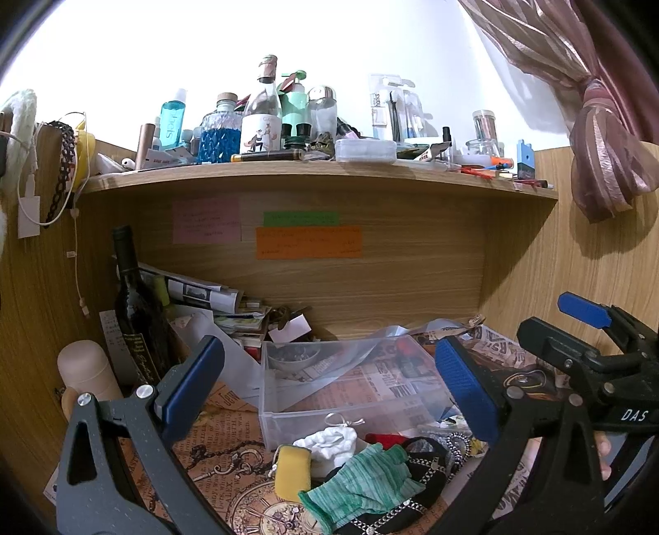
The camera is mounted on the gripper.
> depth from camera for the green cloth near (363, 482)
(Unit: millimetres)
The green cloth near (363, 482) sits about 167 mm away.
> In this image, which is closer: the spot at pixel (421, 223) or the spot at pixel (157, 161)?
The spot at pixel (157, 161) is nearer the lens.
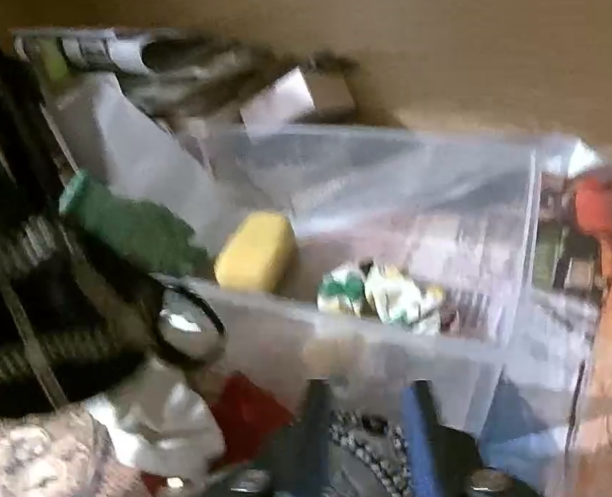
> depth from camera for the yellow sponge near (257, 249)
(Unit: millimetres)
The yellow sponge near (257, 249) sits about 269 mm away.
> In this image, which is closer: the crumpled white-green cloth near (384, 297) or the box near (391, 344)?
The box is nearer the lens.
